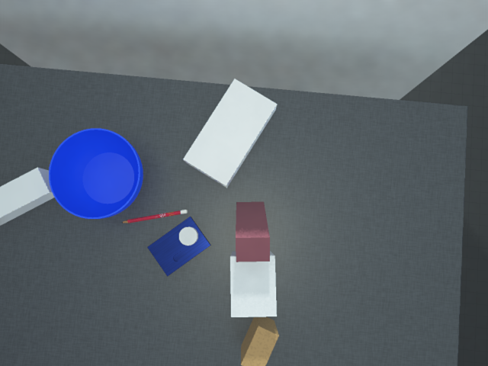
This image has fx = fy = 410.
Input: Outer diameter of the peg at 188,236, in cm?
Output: 3.7 centimeters
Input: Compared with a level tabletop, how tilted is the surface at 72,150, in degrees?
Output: 75°
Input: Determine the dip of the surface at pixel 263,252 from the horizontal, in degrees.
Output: 22°
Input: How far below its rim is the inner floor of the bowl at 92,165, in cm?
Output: 8.4 centimeters
